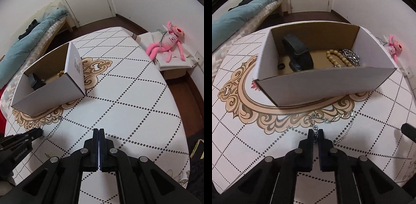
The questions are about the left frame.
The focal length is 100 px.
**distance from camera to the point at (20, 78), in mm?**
194 millimetres

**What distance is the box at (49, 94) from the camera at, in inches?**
6.1 inches

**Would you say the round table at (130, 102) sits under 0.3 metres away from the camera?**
Yes

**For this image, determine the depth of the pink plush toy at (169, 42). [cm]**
43.9 centimetres

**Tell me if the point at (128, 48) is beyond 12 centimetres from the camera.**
Yes

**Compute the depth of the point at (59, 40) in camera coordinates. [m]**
1.542 metres

